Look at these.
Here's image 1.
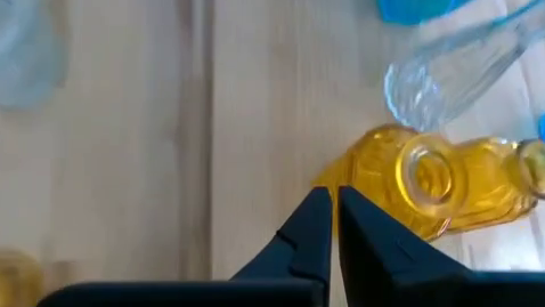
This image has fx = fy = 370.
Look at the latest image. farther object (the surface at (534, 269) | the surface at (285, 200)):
the surface at (534, 269)
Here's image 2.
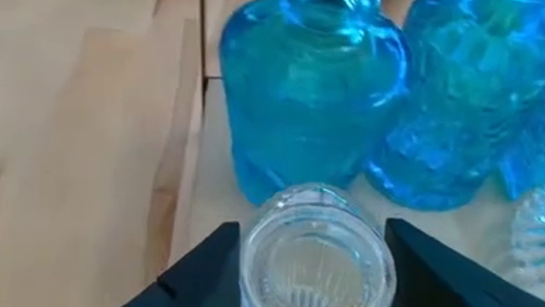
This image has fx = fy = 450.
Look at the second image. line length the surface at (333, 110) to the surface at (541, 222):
0.130 meters
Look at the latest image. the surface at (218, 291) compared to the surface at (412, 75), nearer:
the surface at (218, 291)
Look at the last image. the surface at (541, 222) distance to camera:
0.213 meters
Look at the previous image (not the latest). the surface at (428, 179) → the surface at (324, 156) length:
0.104 meters
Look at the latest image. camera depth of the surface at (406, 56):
0.164 meters
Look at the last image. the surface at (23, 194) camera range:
0.251 meters
